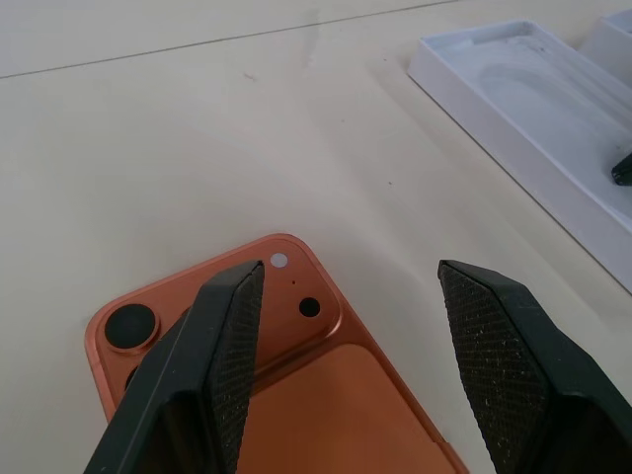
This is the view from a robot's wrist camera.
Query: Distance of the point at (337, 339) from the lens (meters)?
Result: Roughly 0.122 m.
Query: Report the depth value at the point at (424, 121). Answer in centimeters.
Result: Roughly 21.4 cm.
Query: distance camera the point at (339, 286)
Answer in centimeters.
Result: Roughly 14.5 cm.
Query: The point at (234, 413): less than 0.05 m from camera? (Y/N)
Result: N.
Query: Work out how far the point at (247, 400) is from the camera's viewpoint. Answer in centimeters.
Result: Roughly 8.1 cm.
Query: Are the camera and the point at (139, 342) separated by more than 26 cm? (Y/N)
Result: N.
